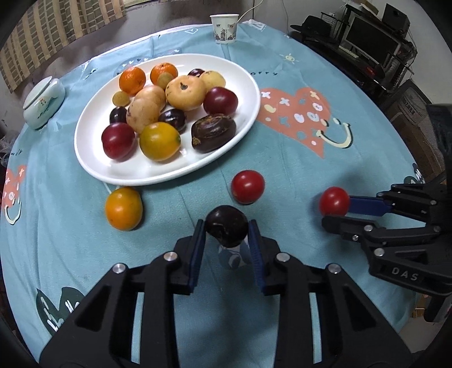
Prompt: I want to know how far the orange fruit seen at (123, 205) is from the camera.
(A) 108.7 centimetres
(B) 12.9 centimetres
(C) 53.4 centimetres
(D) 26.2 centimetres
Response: (B)

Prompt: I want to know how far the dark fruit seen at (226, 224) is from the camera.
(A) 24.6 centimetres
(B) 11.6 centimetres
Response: (B)

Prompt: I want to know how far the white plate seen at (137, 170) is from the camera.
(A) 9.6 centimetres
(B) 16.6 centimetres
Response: (B)

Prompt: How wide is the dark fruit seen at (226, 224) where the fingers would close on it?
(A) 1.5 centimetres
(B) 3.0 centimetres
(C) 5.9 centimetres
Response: (B)

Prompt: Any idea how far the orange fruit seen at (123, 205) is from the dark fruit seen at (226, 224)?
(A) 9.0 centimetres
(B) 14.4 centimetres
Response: (A)

